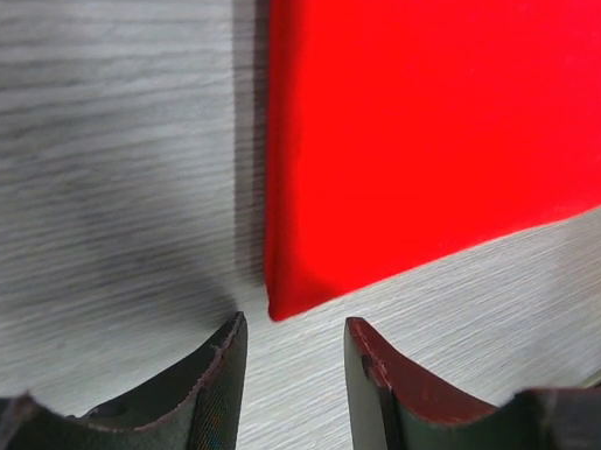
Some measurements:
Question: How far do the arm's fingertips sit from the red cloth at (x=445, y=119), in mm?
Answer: 84

